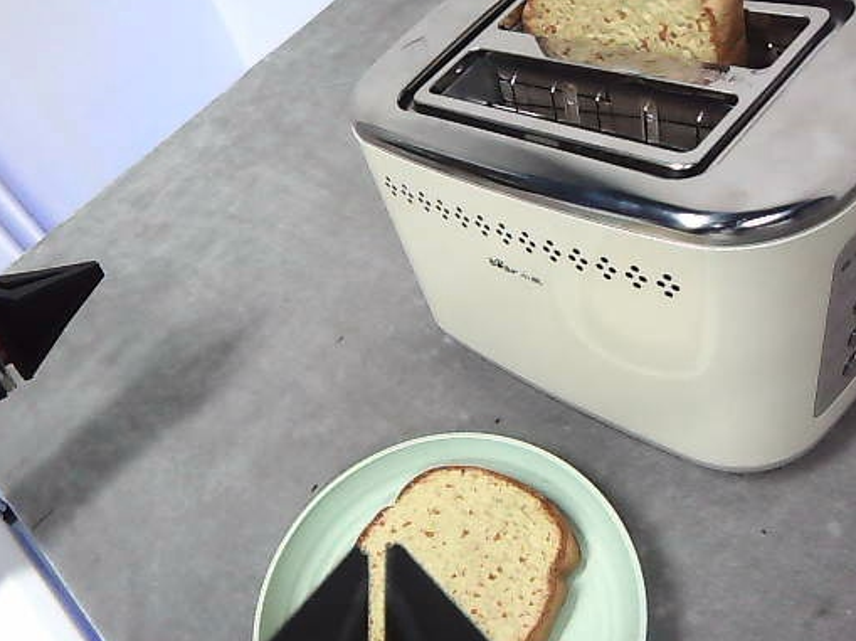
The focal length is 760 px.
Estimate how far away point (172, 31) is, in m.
1.38
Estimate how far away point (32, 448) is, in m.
0.59
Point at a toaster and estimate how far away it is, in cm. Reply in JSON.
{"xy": [665, 246], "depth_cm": 27.5}
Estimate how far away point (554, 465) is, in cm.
40.6
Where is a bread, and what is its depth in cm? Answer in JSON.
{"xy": [607, 26], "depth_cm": 34.8}
